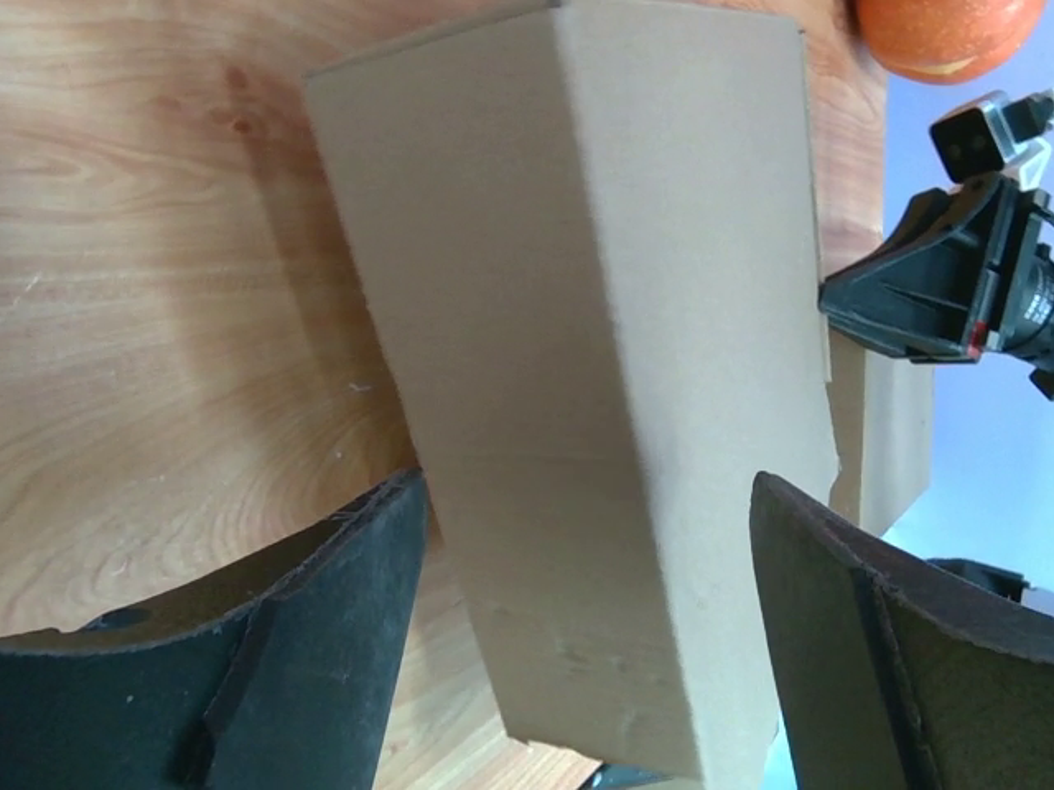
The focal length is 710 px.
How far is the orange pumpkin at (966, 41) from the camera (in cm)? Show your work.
Physical size ≈ 11.6 cm
Endpoints: (867, 41), (1023, 41)
Size in pixels = 1023 − 867 = 156 px
Distance = focal length × physical size / size in pixels = 710 × 11.6 / 156 = 52.8 cm
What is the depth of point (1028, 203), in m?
0.367
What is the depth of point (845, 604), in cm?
9.4
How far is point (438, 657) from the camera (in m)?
0.242
